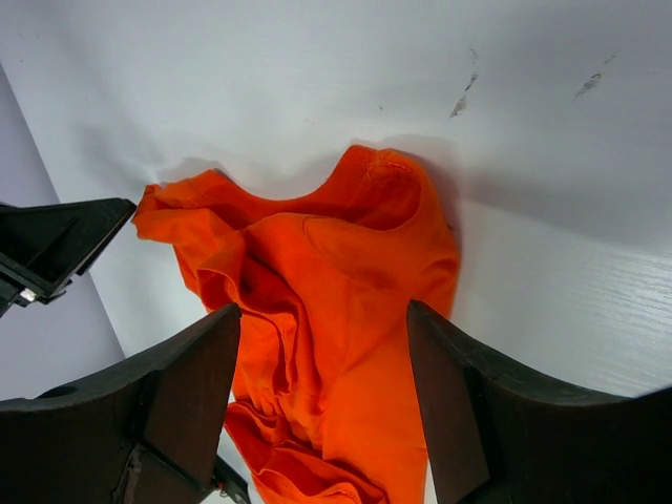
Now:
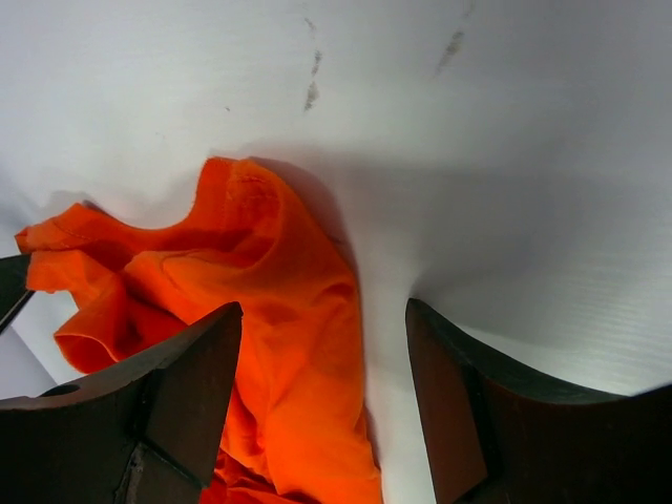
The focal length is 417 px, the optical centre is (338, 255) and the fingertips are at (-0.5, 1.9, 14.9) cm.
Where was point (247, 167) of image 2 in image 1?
[391, 155]
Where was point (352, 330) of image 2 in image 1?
[447, 301]
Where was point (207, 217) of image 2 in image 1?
[337, 193]
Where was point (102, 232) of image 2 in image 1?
[226, 197]
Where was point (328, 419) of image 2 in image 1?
[402, 383]
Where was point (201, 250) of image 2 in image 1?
[330, 218]
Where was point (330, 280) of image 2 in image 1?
[440, 257]
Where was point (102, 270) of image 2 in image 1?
[226, 227]
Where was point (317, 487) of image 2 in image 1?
[364, 455]
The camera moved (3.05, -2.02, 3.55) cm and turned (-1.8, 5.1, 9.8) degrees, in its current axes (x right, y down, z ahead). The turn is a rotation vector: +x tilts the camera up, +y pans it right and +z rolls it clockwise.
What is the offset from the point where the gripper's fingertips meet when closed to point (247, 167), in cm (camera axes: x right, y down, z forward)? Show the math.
In image 1: (391, 155)
Lens distortion: small
With the camera's turn undone = (391, 155) rotated by (1.8, -5.1, -9.8) degrees = (335, 137)
Parallax in x = 335 − 247 = 88 px
Pixels from centre = 335 − 338 = -3 px
Depth = (focal length × move right − pixels from centre × move ahead) / parallax = (417 × 3.05 − (-3) × 3.55) / 88 = (1271.85 − (-10.65)) / 88 = 1282.5 / 88 = 14.6 cm
Right of the camera = (x − centre x) × depth / focal length = (247 − 338) × 14.6 / 417 = -3.2 cm
Down from the camera = (y − centre y) × depth / focal length = (167 − 255) × 14.6 / 417 = -3.1 cm
Offset = (right, down, depth) − fingertips = (-3.2, -3.1, 14.6) − (-0.5, 1.9, 14.9) = (-2.7, -5.0, -0.3) cm
Between the fingers? no
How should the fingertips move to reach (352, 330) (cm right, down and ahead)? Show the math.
In image 1: (447, 301)
Lens distortion: small
With the camera's turn undone = (447, 301) rotated by (1.8, -5.1, -9.8) degrees = (413, 271)
Parallax in x = 413 − 352 = 61 px
Pixels from centre = 413 − 338 = 75 px
Depth = (focal length × move right − pixels from centre × move ahead) / parallax = (417 × 3.05 − 75 × 3.55) / 61 = (1271.85 − 266.25) / 61 = 1005.6 / 61 = 16.5 cm
Right of the camera = (x − centre x) × depth / focal length = (352 − 338) × 16.5 / 417 = 0.6 cm
Down from the camera = (y − centre y) × depth / focal length = (330 − 255) × 16.5 / 417 = 3.0 cm
Offset = (right, down, depth) − fingertips = (0.6, 3.0, 16.5) − (-0.5, 1.9, 14.9) = (1.1, 1.1, 1.6) cm
Between the fingers? no
